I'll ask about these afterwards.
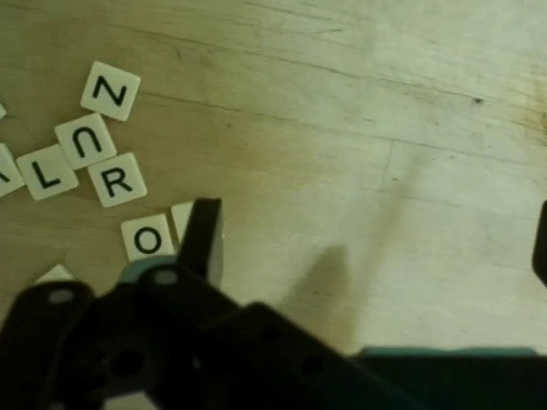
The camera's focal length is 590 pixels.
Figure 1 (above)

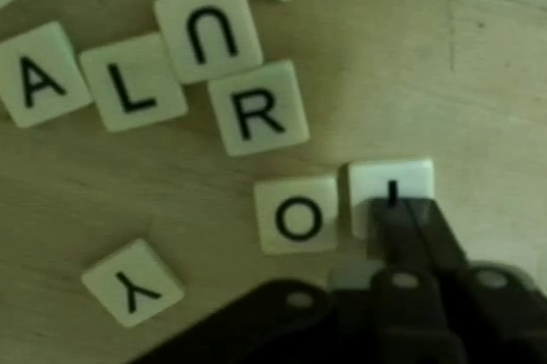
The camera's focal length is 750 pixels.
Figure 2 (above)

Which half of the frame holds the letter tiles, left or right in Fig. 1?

left

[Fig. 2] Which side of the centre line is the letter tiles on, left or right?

left

